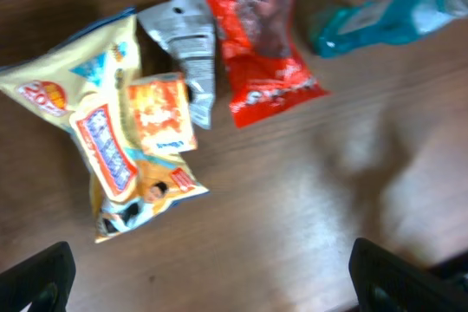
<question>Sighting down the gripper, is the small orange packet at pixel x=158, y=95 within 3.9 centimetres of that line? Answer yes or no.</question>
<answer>no</answer>
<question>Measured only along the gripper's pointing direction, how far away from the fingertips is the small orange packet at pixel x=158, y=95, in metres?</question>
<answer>Approximately 0.183 metres.</answer>
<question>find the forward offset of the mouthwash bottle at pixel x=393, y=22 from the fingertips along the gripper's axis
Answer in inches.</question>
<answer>Roughly 7.4 inches.</answer>
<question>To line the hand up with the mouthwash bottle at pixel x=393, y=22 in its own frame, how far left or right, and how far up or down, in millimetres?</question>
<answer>Move the gripper 150 millimetres right and 71 millimetres up.</answer>
